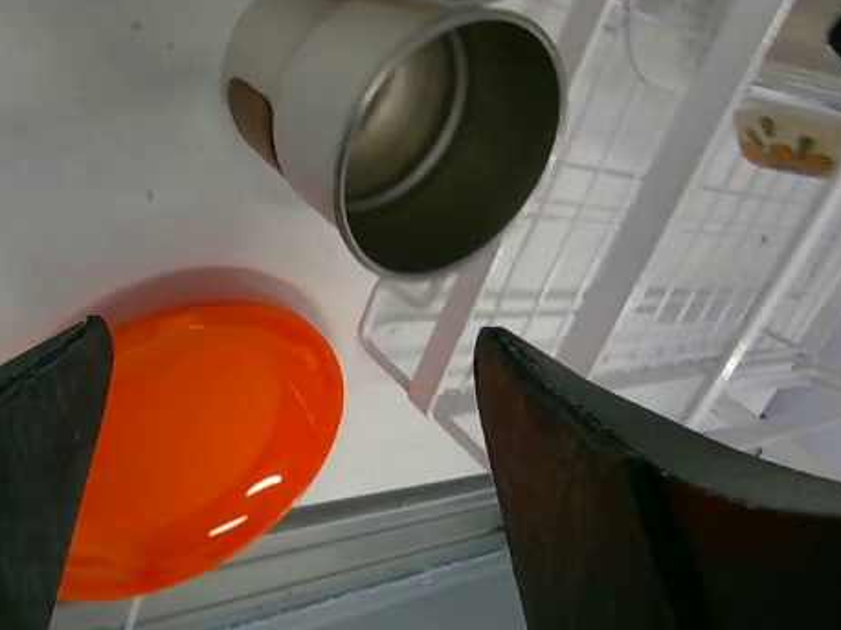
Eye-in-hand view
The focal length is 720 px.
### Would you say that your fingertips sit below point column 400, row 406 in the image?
nope

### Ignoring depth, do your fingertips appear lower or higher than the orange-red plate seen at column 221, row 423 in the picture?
higher

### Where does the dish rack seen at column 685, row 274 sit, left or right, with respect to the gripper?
right

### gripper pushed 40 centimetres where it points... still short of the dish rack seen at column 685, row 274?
nope

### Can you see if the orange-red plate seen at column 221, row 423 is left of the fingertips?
yep

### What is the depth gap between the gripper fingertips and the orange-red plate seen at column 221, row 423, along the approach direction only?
5.7 centimetres

